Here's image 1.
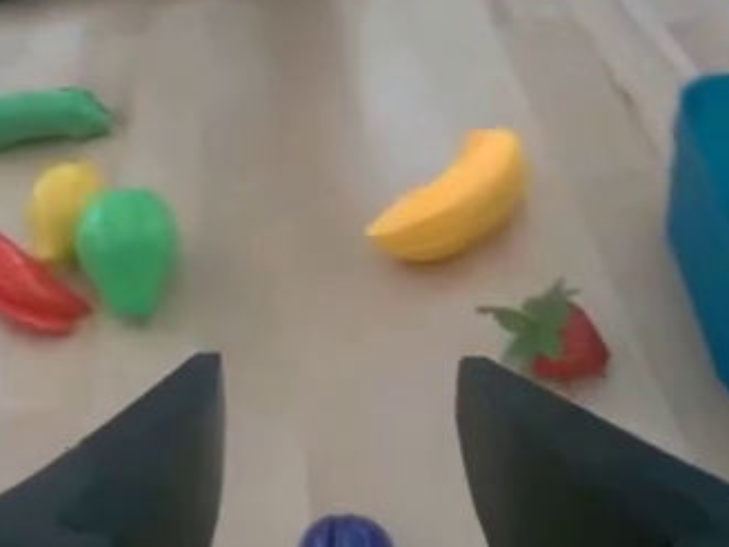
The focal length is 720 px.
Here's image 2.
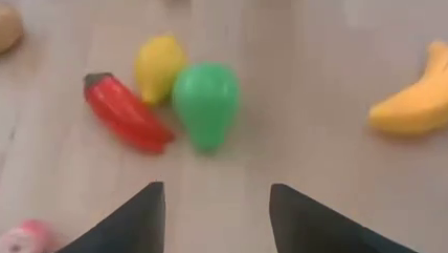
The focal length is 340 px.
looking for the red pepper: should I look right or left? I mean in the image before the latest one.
left
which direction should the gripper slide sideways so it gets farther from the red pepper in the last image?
right
